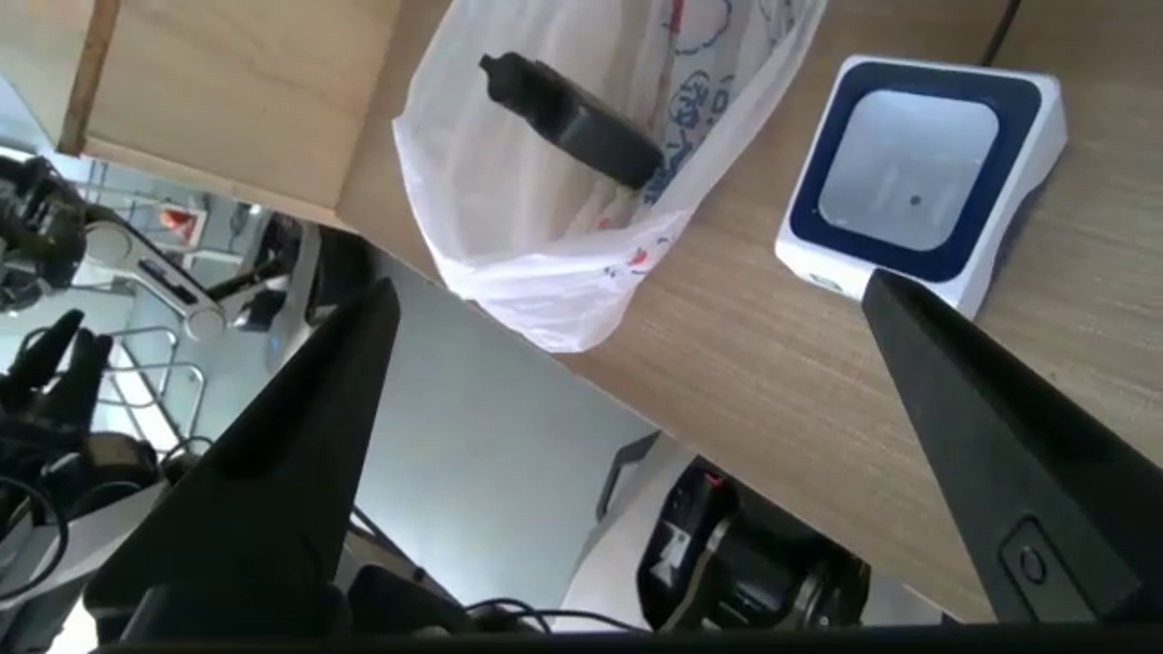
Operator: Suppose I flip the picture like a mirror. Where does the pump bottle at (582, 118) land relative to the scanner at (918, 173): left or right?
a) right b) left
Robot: a
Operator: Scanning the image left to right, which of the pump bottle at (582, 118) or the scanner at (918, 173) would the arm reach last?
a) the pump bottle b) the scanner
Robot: b
